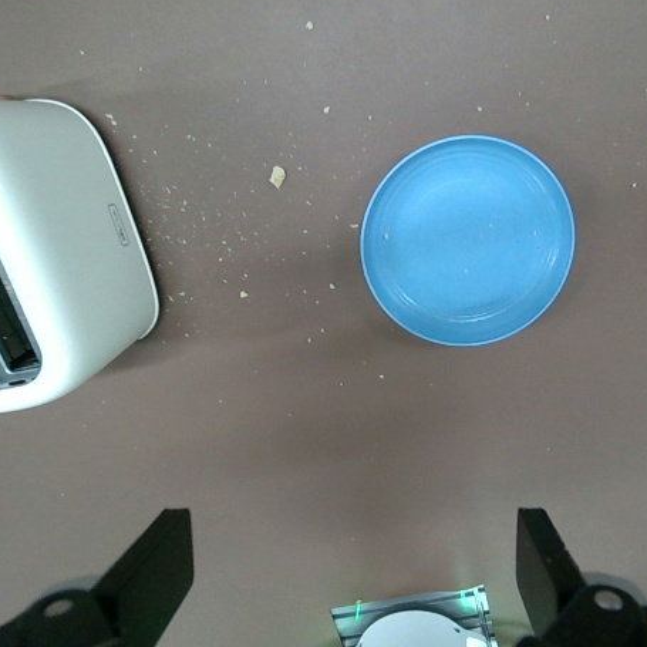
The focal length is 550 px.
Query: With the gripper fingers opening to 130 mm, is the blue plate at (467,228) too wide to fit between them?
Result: yes
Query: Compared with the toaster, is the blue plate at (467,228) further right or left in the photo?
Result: right
